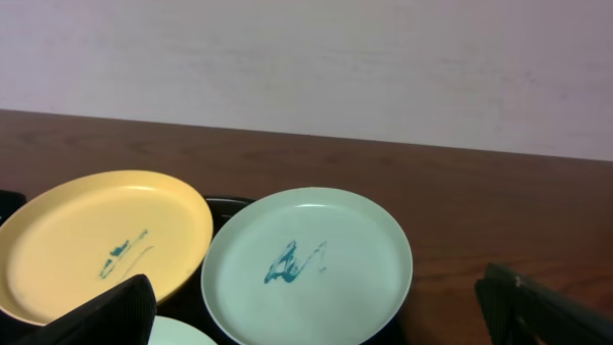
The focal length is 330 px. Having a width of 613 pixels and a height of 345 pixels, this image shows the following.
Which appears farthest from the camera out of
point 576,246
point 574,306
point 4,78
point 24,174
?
point 4,78

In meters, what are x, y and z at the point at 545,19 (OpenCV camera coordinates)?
(0.311, -0.199, 0.428)

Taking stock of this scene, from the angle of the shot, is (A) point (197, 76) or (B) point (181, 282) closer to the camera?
(B) point (181, 282)

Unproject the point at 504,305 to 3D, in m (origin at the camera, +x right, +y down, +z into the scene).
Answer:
(0.051, 0.034, 0.084)

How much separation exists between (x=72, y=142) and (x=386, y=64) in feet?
1.809

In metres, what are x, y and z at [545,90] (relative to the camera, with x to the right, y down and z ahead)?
(0.345, -0.119, 0.475)

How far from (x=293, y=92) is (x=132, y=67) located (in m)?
0.279

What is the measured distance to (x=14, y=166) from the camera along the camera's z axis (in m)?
0.511

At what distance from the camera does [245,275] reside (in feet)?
1.039

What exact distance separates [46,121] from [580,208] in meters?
0.899

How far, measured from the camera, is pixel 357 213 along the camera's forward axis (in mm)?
362

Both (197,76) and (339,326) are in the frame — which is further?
(197,76)

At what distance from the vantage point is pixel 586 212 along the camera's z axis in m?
0.440

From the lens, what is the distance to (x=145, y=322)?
0.300ft

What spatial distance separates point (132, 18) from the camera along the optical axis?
519 mm

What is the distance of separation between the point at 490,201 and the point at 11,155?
74.7cm

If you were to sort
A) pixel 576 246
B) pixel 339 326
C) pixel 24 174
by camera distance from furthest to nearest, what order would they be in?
pixel 24 174 → pixel 576 246 → pixel 339 326

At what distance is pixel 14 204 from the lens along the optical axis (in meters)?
0.421

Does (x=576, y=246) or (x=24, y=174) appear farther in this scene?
(x=24, y=174)

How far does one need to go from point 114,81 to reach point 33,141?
7.16 inches

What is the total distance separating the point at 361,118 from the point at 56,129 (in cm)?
56.1

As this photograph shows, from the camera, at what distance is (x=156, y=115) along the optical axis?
60.2 cm

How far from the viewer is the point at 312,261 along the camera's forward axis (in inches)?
12.94
